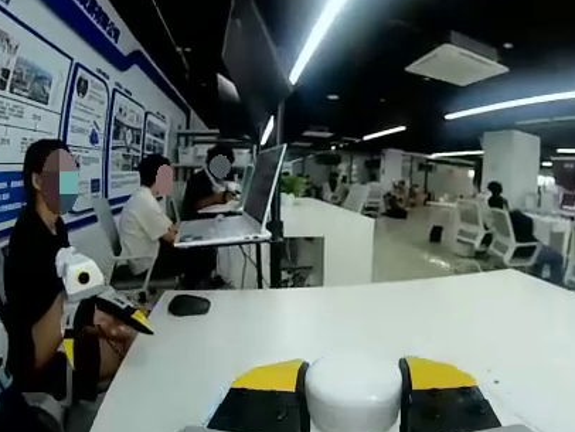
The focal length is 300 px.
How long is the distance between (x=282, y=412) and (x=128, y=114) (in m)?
3.49

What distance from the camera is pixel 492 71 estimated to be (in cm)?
267.0

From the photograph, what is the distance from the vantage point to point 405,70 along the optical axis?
335.7 cm

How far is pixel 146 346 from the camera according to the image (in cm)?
48.5

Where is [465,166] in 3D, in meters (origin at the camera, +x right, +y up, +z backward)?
(3.209, 0.954, -4.782)

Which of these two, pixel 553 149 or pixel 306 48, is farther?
pixel 553 149

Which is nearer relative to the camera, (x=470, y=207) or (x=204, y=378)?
(x=204, y=378)

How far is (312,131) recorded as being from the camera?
5350 mm

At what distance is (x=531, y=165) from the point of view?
12.450ft

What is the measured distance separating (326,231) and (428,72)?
2.61m

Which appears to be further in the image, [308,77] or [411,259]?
[308,77]

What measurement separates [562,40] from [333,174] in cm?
428.6

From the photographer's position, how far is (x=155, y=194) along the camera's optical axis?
6.534 ft

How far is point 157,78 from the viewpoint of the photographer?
3.56 metres

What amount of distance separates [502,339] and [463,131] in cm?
542.9

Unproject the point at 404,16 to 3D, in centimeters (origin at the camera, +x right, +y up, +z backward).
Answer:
(106.2, 206.9, -241.2)

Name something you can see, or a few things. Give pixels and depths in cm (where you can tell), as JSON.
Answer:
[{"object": "open laptop", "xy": [242, 221]}, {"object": "black mouse", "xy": [190, 305], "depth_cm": 64.0}]

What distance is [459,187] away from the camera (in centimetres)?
480.0
